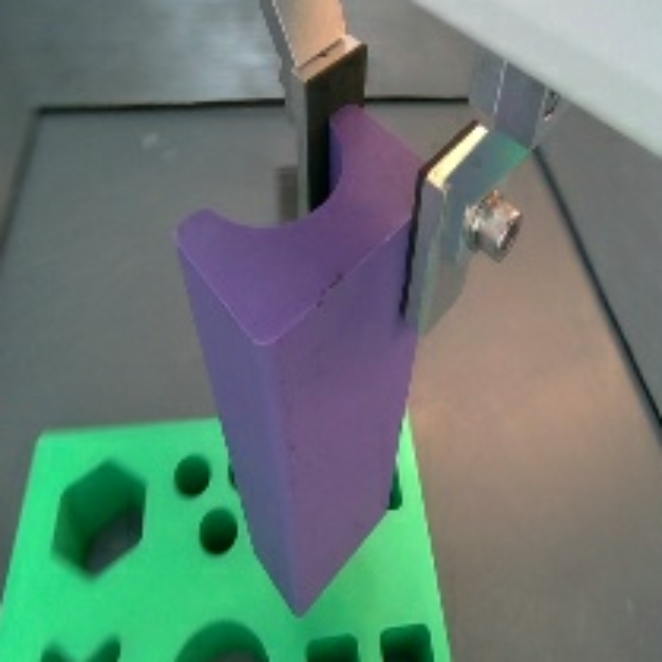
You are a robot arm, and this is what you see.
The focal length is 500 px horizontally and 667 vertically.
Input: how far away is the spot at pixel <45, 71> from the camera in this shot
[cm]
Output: 56.9 cm
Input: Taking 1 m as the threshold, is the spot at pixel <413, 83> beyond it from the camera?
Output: no
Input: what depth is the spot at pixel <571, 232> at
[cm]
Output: 48.9 cm
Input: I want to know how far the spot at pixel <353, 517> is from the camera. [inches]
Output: 8.2 in
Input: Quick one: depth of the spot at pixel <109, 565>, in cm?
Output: 31.1 cm
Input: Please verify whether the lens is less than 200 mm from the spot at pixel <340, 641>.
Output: no
